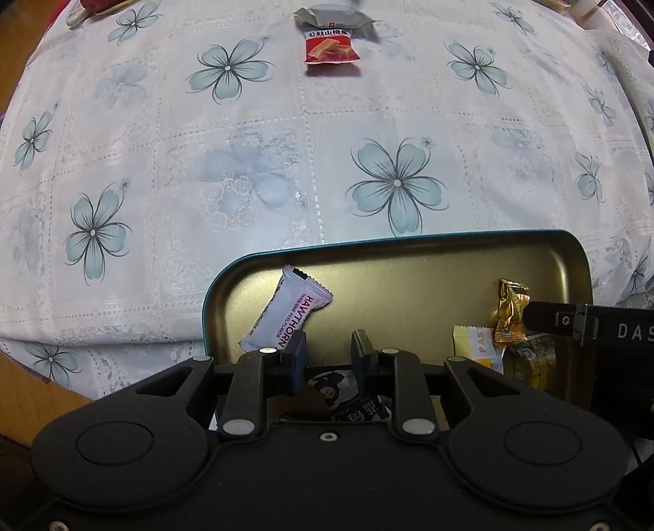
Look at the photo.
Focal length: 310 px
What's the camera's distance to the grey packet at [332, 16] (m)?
0.211 metres
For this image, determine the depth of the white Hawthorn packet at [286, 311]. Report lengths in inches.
7.5 inches
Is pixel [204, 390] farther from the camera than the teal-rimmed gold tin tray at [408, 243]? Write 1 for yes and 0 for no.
0
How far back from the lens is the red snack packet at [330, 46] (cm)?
21.6 centimetres
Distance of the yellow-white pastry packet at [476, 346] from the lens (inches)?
8.1 inches
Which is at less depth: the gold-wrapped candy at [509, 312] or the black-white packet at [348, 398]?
the black-white packet
